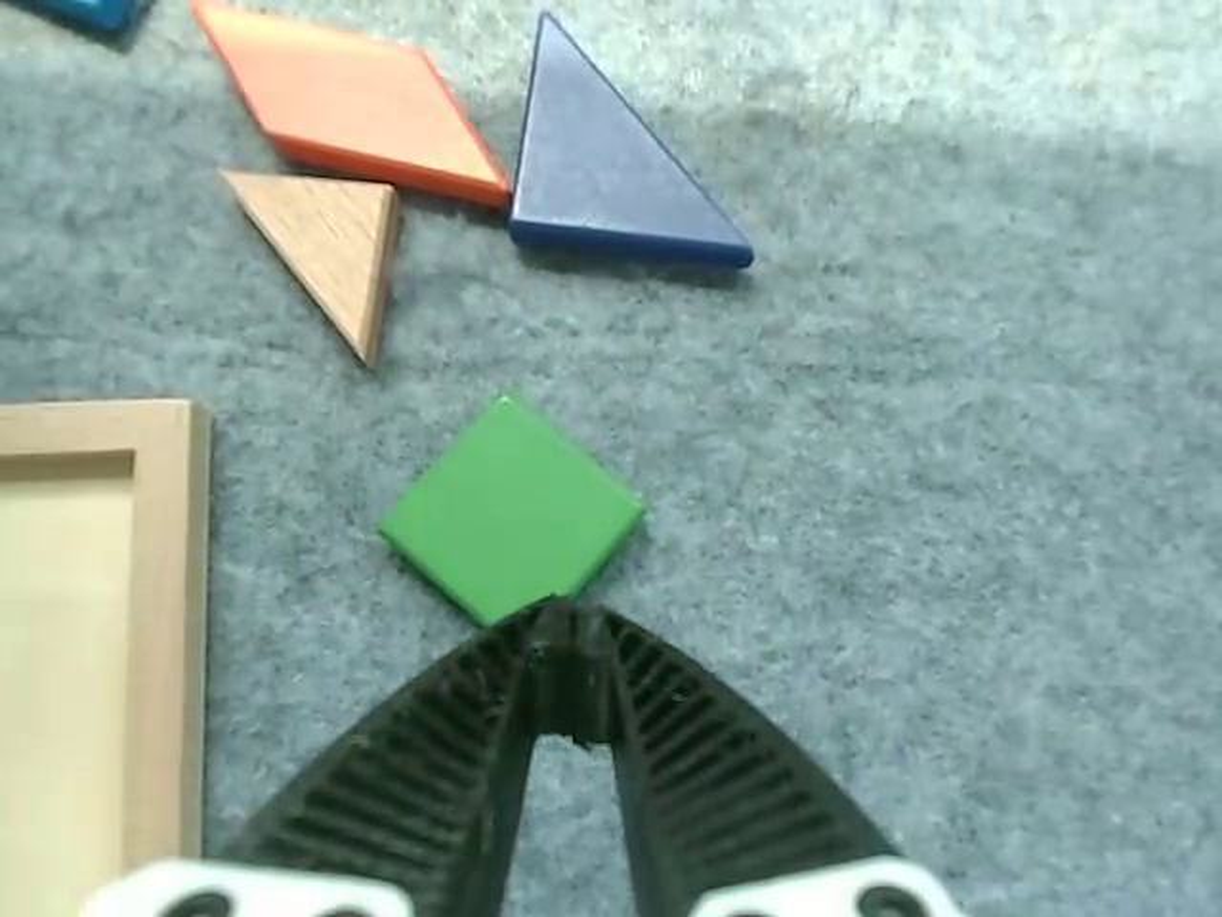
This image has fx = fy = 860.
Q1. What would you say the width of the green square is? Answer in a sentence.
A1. From the image, the width of the green square is estimated at 3.6 cm.

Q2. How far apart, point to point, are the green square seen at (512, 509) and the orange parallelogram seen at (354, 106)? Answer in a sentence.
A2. The 3D distance between the green square and the orange parallelogram comes to 8.6 cm.

